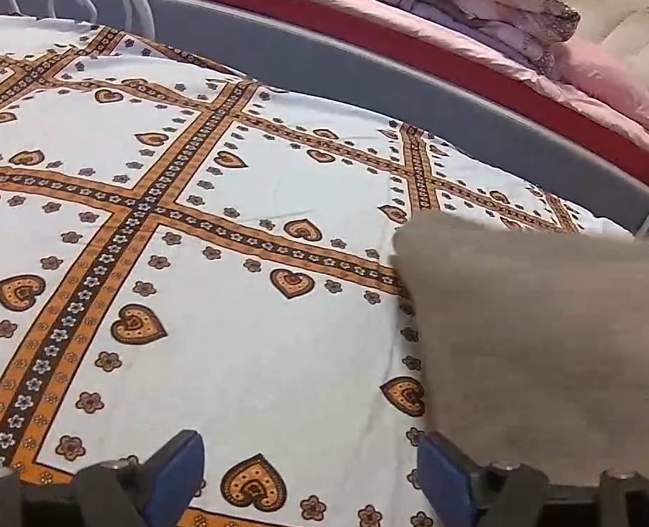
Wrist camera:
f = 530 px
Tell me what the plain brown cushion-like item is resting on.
The white patterned cloth
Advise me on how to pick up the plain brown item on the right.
Pinch it gently by an edge or corner and lift slowly, without catching the cloth beneath.
Range to pixel (560, 73)?
It's roughly 1287 mm from the lens.
Is the heart-patterned bedspread at (44, 205) out past 700 mm from the camera? (yes/no)
no
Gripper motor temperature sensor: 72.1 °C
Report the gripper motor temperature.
72.1 °C
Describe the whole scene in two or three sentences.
A white cloth printed with orange-brown bands, hearts and small flowers is spread over a flat surface, with a plain brown, cushion-like item on the right. Behind it are a grey band, a red strip and some folded pink and purple fabrics. Two dark gripper fingers with blue pads show at the bottom edge.
Estimate the camera's range to pixel (401, 437).
It's 242 mm away.
Straight-line distance, the heart-patterned bedspread at (44, 205) to pixel (560, 73)?
The distance is about 1385 mm.
